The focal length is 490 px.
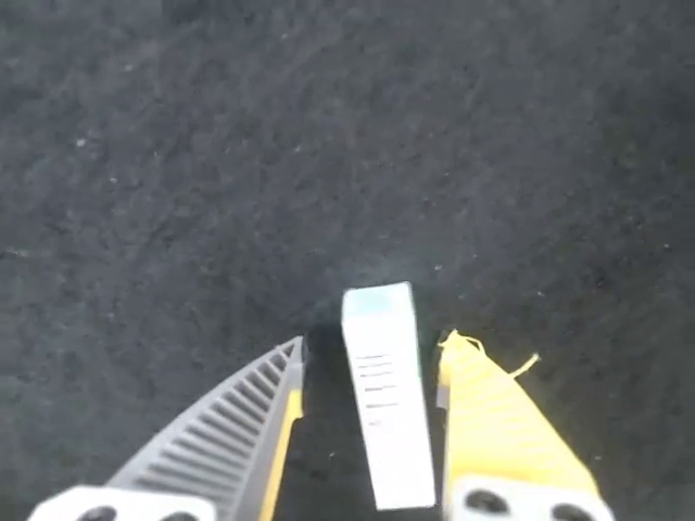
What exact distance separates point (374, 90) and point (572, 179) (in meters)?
0.058

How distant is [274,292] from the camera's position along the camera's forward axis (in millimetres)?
137

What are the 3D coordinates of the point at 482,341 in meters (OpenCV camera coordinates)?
(0.044, 0.026, 0.149)

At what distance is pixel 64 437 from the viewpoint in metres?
0.156

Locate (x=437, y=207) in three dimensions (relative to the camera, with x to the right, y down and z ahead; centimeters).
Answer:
(2.7, -1.3, 12.9)

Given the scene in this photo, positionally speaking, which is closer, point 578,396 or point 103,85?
point 103,85

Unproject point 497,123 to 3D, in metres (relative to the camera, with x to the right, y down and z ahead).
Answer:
(0.040, -0.033, 0.122)

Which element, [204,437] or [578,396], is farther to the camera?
[578,396]

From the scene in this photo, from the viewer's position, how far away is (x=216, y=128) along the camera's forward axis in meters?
0.119

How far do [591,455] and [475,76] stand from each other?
0.135m

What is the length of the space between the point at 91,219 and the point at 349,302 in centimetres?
7.0

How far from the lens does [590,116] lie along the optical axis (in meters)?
0.123

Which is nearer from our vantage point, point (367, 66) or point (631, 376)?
point (367, 66)

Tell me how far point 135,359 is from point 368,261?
75 mm

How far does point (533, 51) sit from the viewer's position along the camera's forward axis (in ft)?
0.375

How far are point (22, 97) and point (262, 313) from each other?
0.078m

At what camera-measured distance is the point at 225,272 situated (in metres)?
0.135

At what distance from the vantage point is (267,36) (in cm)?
11.0

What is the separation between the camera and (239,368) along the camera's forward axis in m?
0.147

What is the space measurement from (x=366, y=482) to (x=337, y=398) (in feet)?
0.124

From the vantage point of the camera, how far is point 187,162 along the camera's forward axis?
12.3 cm
